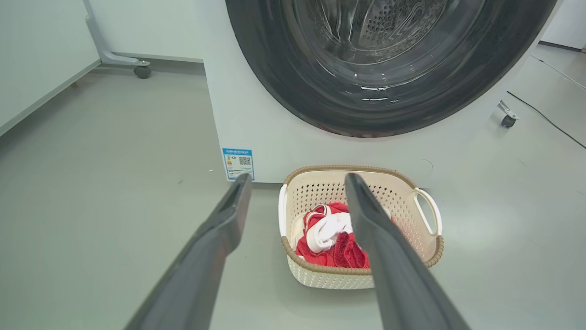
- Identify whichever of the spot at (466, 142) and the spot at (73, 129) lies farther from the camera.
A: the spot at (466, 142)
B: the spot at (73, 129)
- B
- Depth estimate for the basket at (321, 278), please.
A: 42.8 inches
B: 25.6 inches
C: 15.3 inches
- C
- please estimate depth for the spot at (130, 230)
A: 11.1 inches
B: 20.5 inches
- B
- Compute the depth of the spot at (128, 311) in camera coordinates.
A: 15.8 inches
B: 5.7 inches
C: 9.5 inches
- A
